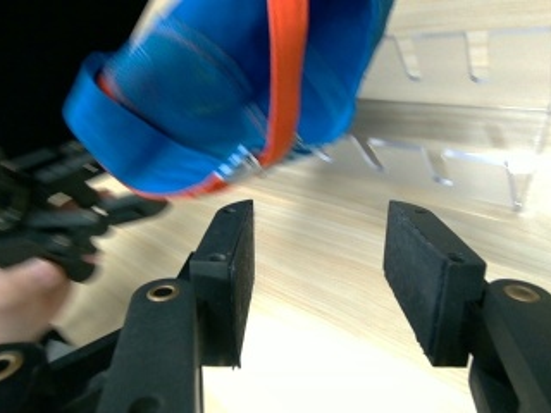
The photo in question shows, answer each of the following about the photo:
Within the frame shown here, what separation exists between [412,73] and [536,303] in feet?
0.665

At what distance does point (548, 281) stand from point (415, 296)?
148 mm

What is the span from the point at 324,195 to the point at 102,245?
0.287 metres

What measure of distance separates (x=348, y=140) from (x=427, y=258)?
14.5 cm

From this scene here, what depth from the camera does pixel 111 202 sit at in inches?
9.94

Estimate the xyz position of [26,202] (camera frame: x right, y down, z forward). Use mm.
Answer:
(-172, -3, 264)

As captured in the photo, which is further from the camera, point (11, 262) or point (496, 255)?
point (11, 262)

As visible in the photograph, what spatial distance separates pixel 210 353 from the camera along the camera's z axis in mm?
76

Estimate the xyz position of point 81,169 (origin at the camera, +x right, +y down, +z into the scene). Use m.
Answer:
(-0.143, -0.027, 0.281)

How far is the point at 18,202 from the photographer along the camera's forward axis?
26.0cm

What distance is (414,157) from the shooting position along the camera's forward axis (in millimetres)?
189

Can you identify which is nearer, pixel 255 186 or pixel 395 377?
pixel 395 377

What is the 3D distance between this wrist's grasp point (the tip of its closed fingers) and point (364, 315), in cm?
14.3

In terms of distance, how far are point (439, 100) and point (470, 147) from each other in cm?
3.7

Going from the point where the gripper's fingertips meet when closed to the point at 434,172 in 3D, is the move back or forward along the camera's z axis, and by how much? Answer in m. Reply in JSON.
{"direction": "forward", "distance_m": 0.087}

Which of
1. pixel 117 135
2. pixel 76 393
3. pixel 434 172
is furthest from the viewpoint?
pixel 434 172

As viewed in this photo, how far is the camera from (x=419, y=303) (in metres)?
0.081

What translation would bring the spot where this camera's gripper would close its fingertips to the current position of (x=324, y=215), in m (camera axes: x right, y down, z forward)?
(0.023, 0.001, 0.163)

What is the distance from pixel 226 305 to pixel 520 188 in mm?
198

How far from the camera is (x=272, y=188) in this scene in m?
0.313

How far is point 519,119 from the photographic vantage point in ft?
0.695

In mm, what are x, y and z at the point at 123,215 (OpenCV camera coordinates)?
(-102, 6, 255)

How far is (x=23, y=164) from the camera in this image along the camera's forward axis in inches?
11.14

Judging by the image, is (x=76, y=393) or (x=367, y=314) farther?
(x=367, y=314)

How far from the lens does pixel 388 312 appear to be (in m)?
0.225

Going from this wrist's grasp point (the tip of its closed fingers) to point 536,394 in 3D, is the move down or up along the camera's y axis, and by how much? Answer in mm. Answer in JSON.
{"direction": "down", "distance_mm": 18}

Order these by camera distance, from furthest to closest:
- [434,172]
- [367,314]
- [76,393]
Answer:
1. [367,314]
2. [434,172]
3. [76,393]
